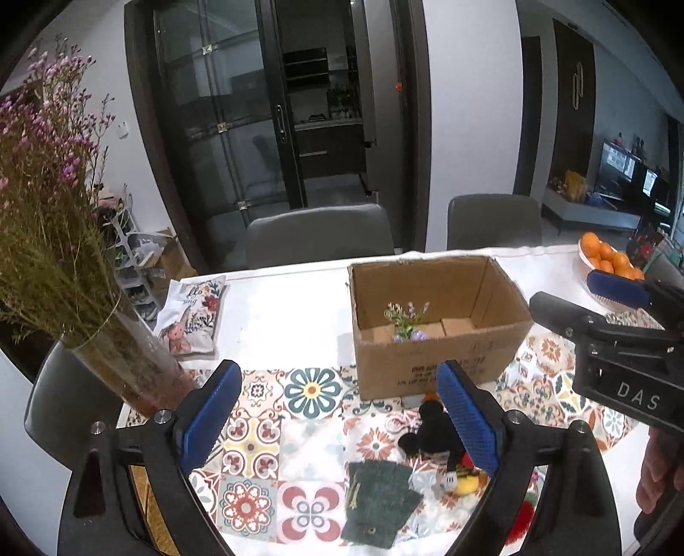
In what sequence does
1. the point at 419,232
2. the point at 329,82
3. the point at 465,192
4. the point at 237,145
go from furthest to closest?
the point at 329,82
the point at 419,232
the point at 465,192
the point at 237,145

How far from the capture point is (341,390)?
391 millimetres

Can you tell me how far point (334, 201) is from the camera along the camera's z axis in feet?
8.445

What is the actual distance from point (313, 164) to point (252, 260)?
2.756m

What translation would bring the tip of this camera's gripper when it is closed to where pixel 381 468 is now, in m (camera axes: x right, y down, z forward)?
(0.054, 0.188, 0.141)

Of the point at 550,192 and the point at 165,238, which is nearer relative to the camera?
the point at 165,238

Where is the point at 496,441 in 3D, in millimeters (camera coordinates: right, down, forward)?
(49, 47, 61)

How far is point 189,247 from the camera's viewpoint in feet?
4.969

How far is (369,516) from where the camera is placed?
223 millimetres

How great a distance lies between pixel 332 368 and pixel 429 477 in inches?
9.27

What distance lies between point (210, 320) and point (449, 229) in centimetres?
62.3

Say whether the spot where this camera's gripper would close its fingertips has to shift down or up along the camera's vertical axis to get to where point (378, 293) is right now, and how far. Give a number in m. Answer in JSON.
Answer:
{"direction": "up", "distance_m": 0.031}

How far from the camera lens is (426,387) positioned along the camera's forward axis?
346 mm

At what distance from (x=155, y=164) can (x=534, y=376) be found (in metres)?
1.811

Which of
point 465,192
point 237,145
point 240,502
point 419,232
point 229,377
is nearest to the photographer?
point 229,377

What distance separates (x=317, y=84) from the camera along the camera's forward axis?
8.374ft

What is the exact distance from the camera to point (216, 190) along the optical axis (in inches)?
54.79

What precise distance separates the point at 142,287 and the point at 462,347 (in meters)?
1.926

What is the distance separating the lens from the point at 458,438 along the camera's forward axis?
10.25 inches

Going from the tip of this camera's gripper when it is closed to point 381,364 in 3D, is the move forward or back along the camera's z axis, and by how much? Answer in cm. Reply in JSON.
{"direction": "forward", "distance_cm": 16.1}

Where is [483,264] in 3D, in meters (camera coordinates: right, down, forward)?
(0.231, -0.041, 0.372)

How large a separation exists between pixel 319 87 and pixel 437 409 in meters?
3.579

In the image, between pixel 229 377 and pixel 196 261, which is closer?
pixel 229 377

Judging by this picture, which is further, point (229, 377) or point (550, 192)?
point (550, 192)

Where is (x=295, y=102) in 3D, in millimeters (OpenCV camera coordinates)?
(-561, -2424, 2710)

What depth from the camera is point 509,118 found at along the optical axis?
3.240 ft

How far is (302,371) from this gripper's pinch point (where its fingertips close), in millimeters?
316
